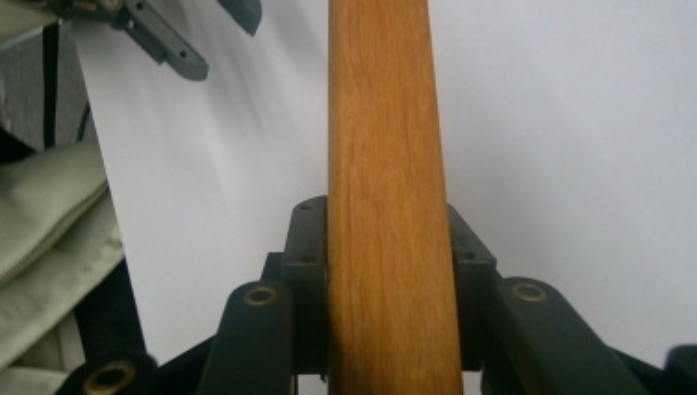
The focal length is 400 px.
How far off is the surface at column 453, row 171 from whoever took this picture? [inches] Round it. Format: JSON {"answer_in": 9}
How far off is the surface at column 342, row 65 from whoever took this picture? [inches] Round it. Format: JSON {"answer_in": 3}
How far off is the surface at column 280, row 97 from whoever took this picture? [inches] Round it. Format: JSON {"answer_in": 10}
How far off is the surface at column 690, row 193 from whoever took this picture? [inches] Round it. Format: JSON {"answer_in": 9}
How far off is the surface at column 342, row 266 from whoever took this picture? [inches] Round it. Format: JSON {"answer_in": 3}
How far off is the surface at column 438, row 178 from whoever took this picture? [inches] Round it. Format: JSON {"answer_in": 3}
